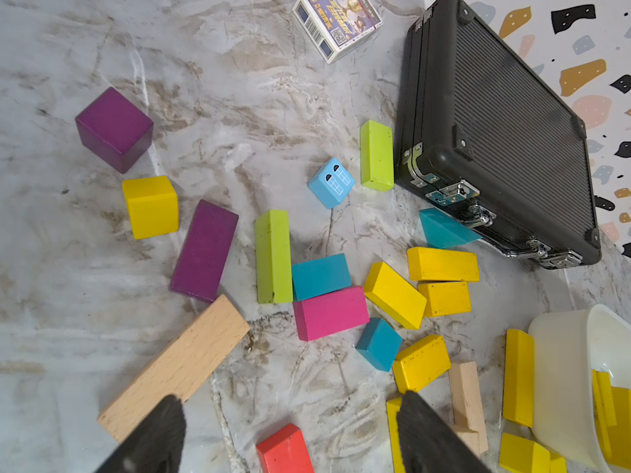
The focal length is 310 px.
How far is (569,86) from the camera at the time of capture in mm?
479

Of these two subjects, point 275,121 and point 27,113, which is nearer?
point 27,113

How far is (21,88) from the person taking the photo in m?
0.169

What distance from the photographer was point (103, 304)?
0.563 feet

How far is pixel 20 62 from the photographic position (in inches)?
6.73

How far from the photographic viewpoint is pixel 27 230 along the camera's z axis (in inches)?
6.26

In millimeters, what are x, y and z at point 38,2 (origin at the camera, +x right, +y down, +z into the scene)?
(-178, -141, 182)

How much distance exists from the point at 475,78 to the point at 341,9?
0.151 m

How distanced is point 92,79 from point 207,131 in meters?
0.078

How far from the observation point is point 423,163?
0.287 m

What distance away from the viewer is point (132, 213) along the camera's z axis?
6.98 inches

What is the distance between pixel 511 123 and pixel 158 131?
0.353m

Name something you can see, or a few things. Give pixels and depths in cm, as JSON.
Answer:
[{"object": "long tan bar", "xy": [181, 365], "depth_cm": 17.5}, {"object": "red block", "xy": [286, 461], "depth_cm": 19.7}]

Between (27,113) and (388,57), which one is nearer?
(27,113)

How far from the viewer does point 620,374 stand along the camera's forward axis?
0.471 m

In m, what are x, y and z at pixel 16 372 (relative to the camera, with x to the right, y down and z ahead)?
(-0.155, 0.066, 0.146)

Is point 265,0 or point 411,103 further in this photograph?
point 411,103

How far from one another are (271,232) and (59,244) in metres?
0.125
